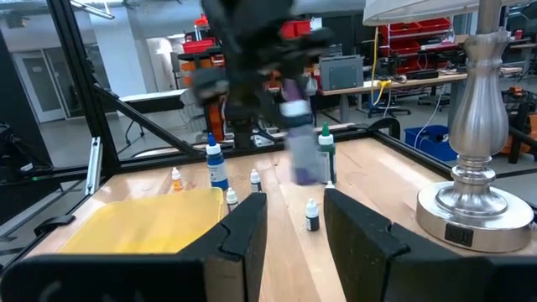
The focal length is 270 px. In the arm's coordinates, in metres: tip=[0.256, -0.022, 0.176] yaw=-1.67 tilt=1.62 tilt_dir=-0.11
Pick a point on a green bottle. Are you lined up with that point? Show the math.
Green bottle: pixel (327, 147)
Spot straight below the gripper: below the picture
Gap right in the picture ≈ 0.086 m
Gap up in the picture ≈ 0.390 m
Picture right, in the arm's axes = (cos(yaw), sin(yaw)) = (cos(-1.67), sin(-1.67)) = (-0.099, -0.995)
Picture up, in the arm's axes = (-sin(yaw), cos(yaw)) = (0.995, -0.099)
Move = gap right · picture right + gap up · picture up = 0.086 · (-0.099, -0.995) + 0.390 · (0.995, -0.099) = (0.380, -0.124) m
New position = tip + move = (0.256, -0.022) + (0.380, -0.124) = (0.636, -0.146) m
Length of the move = √(0.380² + (-0.124)²) = 0.400 m
Lined up (within 0.02 m)? 0.400 ≥ 0.02, so no
